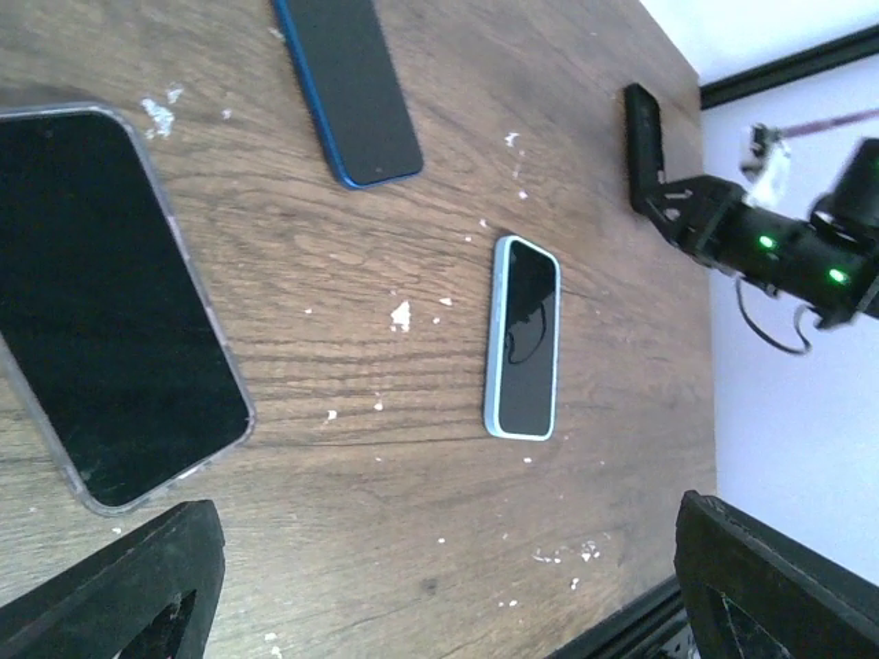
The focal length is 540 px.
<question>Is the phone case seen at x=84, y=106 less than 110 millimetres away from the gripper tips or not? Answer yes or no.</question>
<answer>No</answer>
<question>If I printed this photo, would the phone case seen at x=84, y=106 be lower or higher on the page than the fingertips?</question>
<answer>Higher</answer>
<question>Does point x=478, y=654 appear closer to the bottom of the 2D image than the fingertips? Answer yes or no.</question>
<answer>Yes</answer>
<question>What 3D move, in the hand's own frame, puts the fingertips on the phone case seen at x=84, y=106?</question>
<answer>Left 13.8 centimetres, then up 6.5 centimetres, then forward 14.9 centimetres</answer>
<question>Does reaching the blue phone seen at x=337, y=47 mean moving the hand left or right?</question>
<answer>Left</answer>
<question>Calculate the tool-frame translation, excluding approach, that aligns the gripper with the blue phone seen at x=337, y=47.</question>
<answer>Left 6.1 centimetres, then up 9.2 centimetres</answer>
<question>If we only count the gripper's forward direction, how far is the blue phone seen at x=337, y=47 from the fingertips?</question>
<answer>26.8 centimetres</answer>
